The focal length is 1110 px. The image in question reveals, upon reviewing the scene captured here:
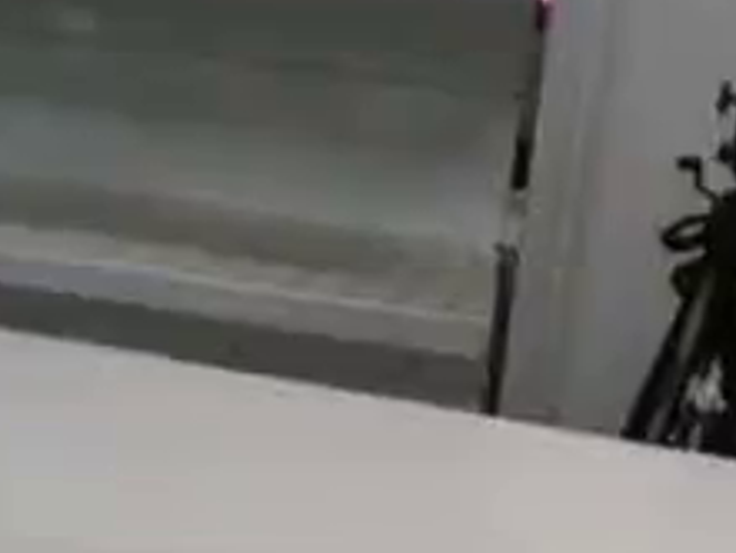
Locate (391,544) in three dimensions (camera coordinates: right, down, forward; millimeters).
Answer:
(11, 119, 485)

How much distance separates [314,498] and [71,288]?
31.17 inches

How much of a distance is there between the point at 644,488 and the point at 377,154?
994 millimetres

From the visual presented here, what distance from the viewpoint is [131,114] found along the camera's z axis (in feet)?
5.245

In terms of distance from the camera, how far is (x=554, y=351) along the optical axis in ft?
5.225

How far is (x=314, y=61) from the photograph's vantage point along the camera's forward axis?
1.522 m

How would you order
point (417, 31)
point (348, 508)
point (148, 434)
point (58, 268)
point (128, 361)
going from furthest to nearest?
point (417, 31) → point (58, 268) → point (128, 361) → point (148, 434) → point (348, 508)

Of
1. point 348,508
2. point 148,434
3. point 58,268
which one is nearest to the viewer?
point 348,508

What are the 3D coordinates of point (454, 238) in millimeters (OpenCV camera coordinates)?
(120, -49, 1508)

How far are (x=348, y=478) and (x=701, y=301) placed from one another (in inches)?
28.01

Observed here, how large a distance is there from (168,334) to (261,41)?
1.385ft

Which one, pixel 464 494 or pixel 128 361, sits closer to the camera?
pixel 464 494

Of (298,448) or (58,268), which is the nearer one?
(298,448)

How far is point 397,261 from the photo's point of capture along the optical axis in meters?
1.385

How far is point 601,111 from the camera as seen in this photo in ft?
5.083

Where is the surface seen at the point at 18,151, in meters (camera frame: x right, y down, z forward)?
(-0.484, -0.168, 1.650)

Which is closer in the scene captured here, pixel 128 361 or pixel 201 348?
pixel 128 361

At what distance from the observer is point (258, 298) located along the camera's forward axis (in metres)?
1.193

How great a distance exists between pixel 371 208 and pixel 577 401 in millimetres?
421

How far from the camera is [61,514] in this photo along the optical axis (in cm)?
49.0

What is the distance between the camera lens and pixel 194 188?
159.8cm

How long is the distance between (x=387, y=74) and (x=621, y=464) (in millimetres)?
972

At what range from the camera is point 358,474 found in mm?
564
